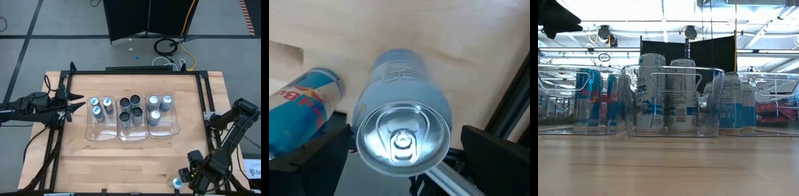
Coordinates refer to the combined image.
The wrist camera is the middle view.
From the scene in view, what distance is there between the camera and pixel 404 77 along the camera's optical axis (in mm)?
117

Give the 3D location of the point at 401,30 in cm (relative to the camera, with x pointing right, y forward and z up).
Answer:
(0.2, 19.6, 7.5)

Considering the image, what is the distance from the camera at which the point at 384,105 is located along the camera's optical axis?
0.098m

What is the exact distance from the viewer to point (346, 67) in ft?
0.692

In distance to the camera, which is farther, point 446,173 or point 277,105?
point 446,173

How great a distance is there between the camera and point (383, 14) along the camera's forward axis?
0.188 meters

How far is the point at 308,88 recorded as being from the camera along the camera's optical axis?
6.06 inches

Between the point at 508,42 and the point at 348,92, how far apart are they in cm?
20.0

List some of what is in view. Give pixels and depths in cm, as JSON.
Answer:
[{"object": "can", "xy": [403, 133], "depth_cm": 10.4}]

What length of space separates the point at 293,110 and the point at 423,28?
0.500 feet

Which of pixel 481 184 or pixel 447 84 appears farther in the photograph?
pixel 447 84

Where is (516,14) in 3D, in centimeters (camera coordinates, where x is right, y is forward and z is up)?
(12.5, 19.5, 8.9)

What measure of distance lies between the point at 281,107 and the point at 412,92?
0.306ft

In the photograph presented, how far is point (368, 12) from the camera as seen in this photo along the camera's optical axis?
18.6 centimetres

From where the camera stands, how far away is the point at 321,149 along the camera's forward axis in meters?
0.070

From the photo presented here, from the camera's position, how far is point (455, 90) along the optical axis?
0.759 feet

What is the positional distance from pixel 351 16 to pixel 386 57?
0.063 metres

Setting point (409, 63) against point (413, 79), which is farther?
point (409, 63)
